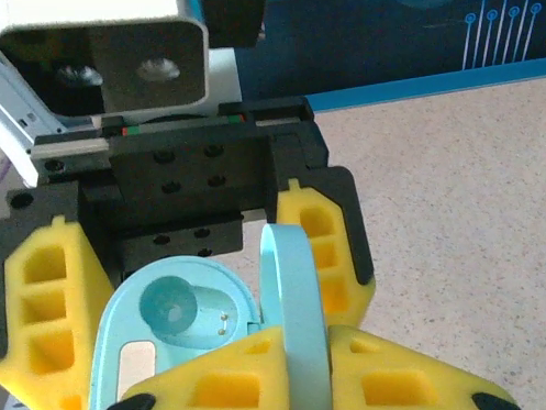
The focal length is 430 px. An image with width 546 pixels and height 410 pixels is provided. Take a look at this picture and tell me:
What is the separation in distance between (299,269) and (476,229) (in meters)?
0.483

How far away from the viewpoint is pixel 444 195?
0.550m

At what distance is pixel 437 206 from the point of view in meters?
0.539

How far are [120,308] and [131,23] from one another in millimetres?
68

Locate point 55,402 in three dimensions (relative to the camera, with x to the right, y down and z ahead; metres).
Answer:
(-0.054, 0.049, 0.113)

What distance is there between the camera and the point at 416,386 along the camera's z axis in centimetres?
7.0

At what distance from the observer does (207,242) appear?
17.5 centimetres

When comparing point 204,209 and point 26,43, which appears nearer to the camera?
point 26,43

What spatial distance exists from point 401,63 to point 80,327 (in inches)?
29.10

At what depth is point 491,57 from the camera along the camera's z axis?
738 mm

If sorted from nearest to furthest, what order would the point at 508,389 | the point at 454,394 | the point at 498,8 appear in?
1. the point at 454,394
2. the point at 508,389
3. the point at 498,8

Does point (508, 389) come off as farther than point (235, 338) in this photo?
Yes

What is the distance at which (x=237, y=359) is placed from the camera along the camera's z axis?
2.97 inches

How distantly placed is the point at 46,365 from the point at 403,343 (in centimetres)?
37.7

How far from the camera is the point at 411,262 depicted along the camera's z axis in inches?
19.30

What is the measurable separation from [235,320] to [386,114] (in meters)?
0.628

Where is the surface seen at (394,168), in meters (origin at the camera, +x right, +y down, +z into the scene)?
(0.173, -0.052, 0.599)

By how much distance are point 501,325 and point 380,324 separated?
121 mm

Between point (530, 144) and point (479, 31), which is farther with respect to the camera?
point (479, 31)

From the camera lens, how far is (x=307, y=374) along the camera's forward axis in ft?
0.246

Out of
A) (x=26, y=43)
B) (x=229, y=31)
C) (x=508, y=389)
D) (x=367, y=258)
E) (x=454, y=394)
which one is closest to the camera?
(x=454, y=394)

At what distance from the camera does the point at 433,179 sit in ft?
1.875

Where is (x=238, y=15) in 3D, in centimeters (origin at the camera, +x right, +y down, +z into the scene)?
(-0.9, -4.7, 10.7)
